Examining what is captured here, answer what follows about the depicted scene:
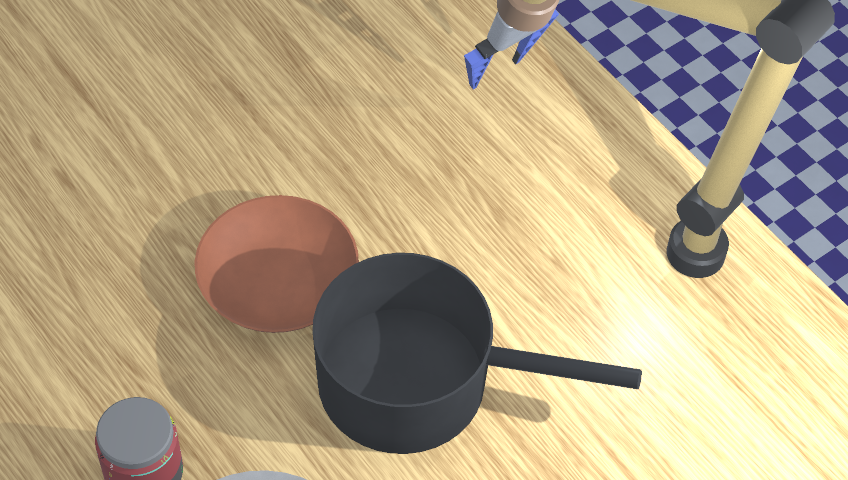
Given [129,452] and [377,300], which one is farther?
[377,300]

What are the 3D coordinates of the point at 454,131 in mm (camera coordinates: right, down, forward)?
(39, -139, 2213)

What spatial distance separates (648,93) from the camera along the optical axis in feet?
10.346

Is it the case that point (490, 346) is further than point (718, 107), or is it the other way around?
point (718, 107)

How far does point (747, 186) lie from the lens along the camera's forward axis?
3.041 meters

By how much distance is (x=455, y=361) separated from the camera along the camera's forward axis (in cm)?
201.7

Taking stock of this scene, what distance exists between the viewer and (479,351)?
2.007m

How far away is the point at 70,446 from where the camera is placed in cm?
194.6

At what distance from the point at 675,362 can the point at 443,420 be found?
0.999 ft

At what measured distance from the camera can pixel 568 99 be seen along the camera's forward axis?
224.8 centimetres

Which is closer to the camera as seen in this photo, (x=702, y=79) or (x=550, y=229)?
(x=550, y=229)

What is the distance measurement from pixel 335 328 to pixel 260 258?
145mm

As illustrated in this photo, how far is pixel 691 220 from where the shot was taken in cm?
202.0

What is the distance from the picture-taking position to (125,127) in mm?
2202

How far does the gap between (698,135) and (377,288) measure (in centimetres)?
124.3

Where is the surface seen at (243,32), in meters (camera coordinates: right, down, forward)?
(-0.240, -0.276, 2.297)

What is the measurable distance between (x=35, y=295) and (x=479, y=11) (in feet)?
2.325
